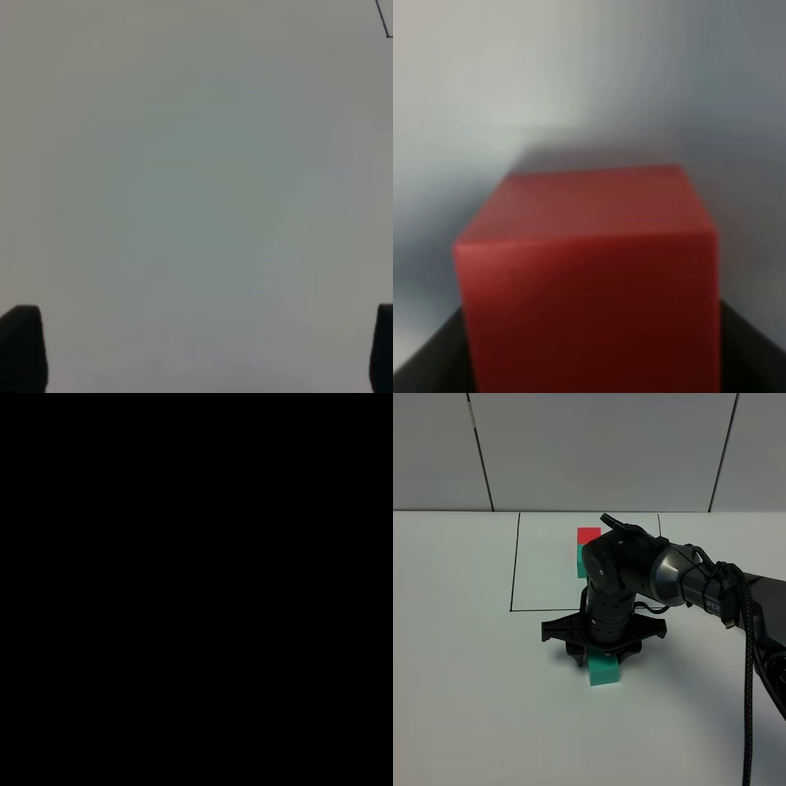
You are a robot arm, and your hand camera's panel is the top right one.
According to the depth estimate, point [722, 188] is 10.2 cm from the camera.
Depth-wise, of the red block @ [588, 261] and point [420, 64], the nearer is the red block @ [588, 261].
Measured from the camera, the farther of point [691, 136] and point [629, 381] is point [691, 136].
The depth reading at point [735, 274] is 10.9 cm.
